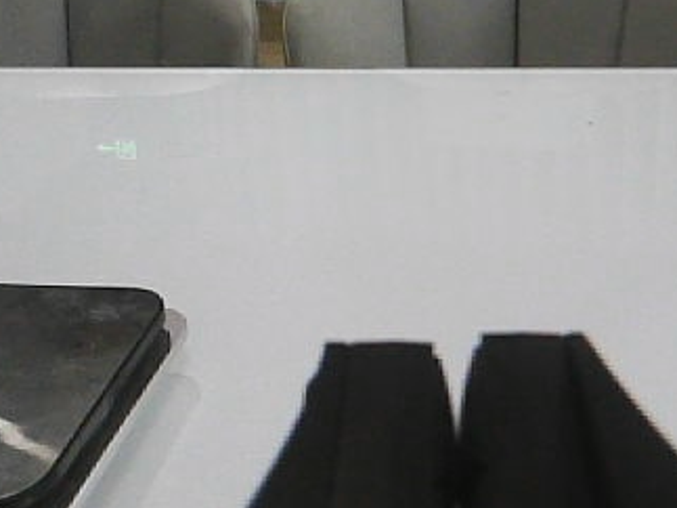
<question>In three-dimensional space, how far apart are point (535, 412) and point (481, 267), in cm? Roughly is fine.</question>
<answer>About 40cm</answer>
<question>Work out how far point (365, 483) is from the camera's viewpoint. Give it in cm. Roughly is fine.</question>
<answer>About 13cm</answer>
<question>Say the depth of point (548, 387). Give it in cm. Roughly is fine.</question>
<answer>About 21cm</answer>
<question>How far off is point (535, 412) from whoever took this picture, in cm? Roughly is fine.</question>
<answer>About 17cm</answer>
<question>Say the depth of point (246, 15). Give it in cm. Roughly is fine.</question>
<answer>About 111cm</answer>
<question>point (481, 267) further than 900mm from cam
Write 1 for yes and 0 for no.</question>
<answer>0</answer>
